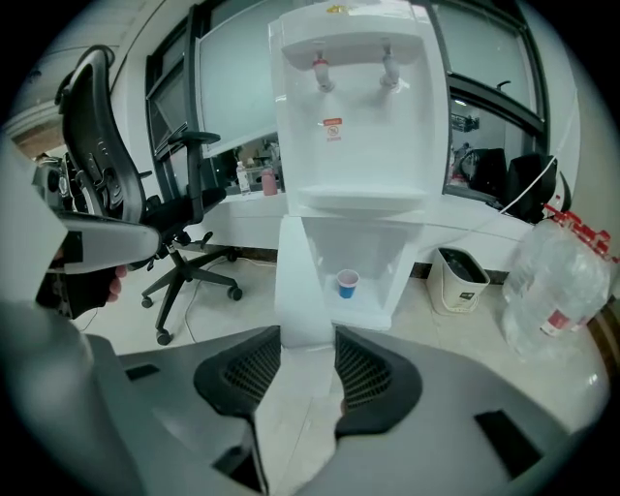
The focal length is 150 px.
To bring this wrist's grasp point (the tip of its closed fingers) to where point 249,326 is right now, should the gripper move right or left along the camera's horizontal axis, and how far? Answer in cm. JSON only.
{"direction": "left", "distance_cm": 22.5}

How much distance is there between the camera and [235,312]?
1.844 feet

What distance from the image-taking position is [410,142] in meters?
0.186

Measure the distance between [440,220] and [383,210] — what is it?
47.7 centimetres

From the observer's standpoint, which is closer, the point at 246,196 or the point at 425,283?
the point at 425,283

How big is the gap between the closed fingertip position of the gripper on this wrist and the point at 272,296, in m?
0.566

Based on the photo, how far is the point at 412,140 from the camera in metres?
0.183

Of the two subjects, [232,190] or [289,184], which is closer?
[289,184]

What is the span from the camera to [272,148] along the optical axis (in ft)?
2.943

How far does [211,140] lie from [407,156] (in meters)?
0.674

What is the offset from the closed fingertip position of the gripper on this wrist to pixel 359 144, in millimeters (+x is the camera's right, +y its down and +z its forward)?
(95, -245, 111)

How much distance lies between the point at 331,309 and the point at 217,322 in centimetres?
47.3

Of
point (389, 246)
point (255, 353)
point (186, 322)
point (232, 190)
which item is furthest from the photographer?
point (232, 190)

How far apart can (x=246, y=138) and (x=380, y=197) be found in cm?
108.4

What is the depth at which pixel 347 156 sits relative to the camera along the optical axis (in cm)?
23.5

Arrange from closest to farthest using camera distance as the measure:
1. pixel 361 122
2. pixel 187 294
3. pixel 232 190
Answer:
pixel 361 122
pixel 187 294
pixel 232 190

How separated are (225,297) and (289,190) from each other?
616 millimetres

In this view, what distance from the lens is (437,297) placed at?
17.56 inches

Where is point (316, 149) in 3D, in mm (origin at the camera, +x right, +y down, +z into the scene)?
(12, -196, 244)

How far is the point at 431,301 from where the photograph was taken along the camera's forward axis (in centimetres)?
49.2

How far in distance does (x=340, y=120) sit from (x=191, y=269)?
32.27 inches

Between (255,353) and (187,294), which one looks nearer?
(255,353)

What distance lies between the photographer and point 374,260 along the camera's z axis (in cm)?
49.9

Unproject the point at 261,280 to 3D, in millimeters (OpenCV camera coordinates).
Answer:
(-253, 143, 731)

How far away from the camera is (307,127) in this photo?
0.732 ft

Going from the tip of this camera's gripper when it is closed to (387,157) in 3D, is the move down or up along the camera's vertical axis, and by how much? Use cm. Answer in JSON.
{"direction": "up", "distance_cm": 22.1}

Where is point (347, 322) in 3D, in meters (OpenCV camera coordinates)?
(0.120, 0.223, 0.439)
